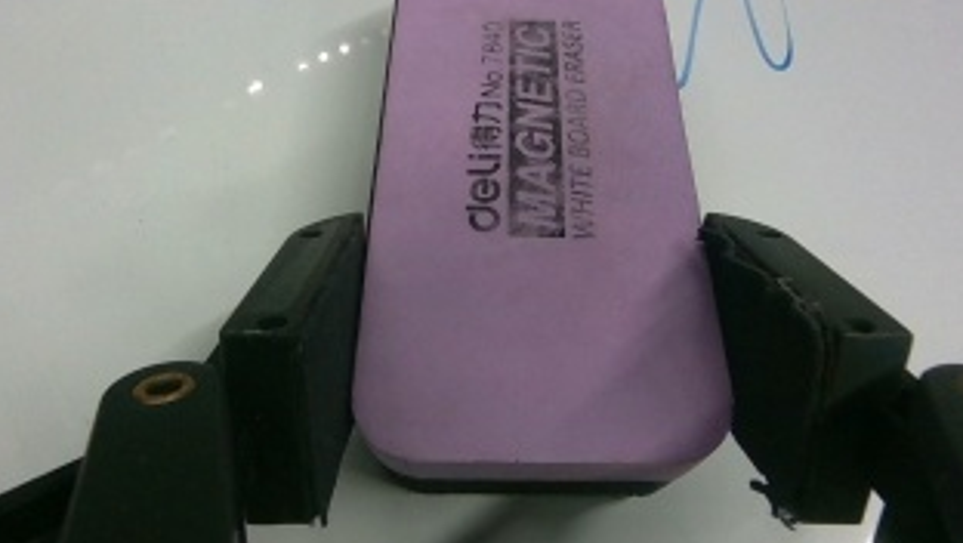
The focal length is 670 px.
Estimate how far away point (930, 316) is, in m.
0.137
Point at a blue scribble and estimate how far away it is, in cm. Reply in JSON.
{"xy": [776, 47], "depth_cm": 17.3}
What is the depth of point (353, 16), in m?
0.164
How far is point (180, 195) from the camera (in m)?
0.134
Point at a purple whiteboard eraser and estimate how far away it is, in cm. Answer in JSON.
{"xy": [544, 374], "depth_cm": 8.0}
